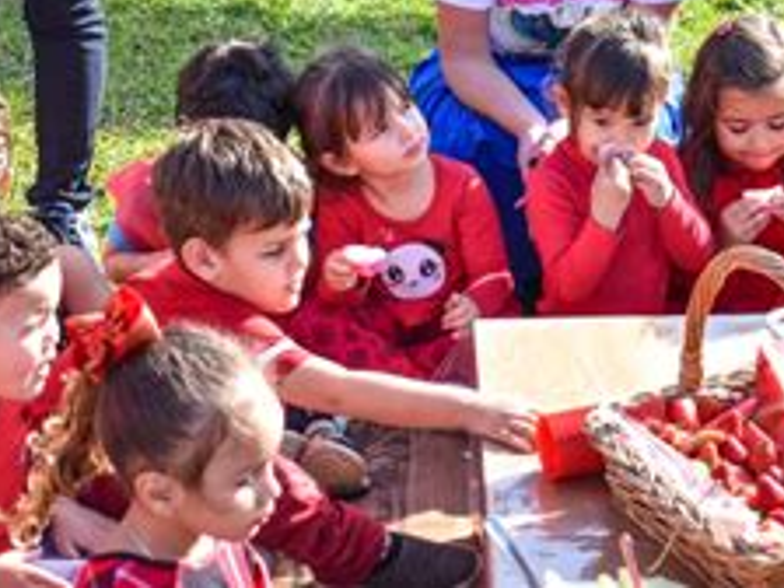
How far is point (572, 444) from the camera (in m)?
3.111
